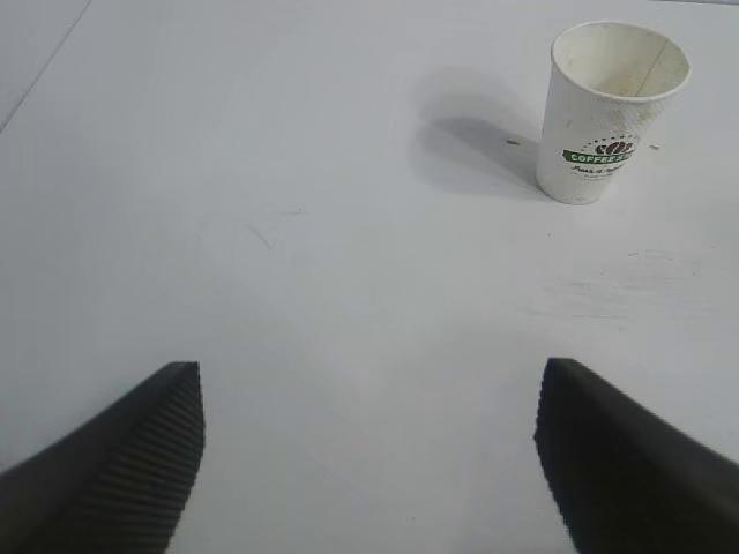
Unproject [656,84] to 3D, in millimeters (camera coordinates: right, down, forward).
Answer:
(186, -117, 398)

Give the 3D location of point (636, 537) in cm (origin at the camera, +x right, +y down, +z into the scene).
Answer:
(3.7, 3.9, 8.4)

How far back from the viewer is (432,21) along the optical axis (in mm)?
604

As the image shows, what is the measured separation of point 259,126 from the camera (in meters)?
0.517

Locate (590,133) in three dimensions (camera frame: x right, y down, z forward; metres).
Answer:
(0.140, -0.084, 0.391)

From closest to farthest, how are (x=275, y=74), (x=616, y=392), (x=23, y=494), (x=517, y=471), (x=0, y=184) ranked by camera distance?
(x=23, y=494), (x=616, y=392), (x=517, y=471), (x=0, y=184), (x=275, y=74)

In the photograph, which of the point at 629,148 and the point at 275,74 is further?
the point at 275,74

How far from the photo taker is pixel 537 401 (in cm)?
36.3

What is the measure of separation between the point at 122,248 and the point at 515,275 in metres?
0.284

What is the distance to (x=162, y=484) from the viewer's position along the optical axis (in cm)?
10.2

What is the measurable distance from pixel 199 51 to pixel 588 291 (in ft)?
1.387

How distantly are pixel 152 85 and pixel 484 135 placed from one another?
30.4cm

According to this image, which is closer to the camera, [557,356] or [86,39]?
[557,356]

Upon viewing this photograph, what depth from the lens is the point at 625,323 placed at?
39.7 cm

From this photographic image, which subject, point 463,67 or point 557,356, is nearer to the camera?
point 557,356

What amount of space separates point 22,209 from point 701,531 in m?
0.504

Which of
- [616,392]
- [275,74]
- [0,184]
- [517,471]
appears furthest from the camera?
[275,74]

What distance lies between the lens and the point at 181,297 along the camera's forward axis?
1.346 feet

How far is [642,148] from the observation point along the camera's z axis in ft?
1.632

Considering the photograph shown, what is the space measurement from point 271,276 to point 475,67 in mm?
291

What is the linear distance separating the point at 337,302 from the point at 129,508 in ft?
1.041

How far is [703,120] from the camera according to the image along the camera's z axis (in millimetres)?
514

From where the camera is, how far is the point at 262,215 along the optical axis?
1.496ft
